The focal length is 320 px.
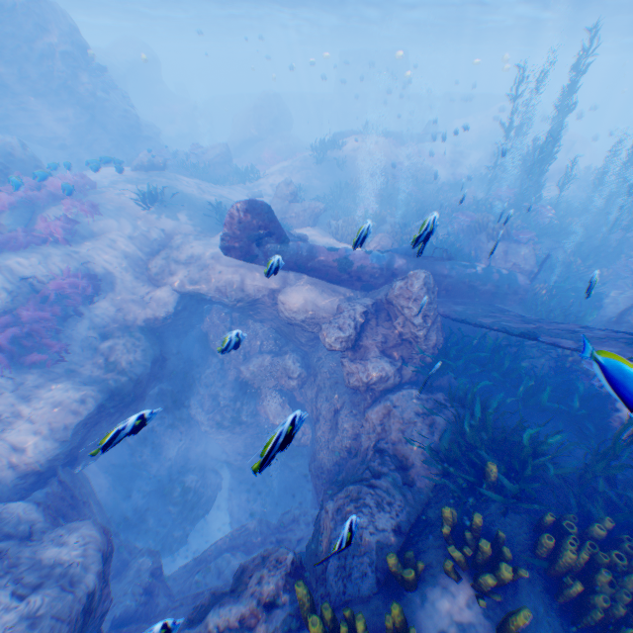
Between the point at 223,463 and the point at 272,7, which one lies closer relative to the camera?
the point at 223,463

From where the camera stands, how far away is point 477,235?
14.5 m

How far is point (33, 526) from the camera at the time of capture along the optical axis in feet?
20.2

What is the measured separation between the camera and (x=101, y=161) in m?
13.0

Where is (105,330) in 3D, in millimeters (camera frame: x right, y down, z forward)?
(-7417, 504, 11117)

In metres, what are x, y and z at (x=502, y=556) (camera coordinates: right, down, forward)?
(2.57, 3.31, 4.37)

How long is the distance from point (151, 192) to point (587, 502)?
17.3 m

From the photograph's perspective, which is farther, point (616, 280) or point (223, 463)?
point (223, 463)

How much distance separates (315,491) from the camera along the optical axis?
33.2 ft

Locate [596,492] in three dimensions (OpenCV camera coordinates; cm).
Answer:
(493, 309, 557)

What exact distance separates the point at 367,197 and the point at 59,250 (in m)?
17.4

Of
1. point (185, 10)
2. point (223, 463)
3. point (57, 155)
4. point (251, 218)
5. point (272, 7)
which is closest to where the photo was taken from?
point (251, 218)

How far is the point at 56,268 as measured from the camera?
11070 millimetres

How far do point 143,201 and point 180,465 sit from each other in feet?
39.4

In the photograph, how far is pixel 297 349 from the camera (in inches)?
484

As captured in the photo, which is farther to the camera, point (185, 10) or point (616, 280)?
point (185, 10)

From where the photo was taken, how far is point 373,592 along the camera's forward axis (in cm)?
454

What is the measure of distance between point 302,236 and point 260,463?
1071 cm

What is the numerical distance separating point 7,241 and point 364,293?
1274 cm

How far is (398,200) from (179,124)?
28.5m

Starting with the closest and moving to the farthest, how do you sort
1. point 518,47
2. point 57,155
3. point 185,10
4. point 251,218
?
point 251,218, point 57,155, point 185,10, point 518,47

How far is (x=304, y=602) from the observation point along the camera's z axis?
4062mm

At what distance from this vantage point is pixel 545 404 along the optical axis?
24.3 feet
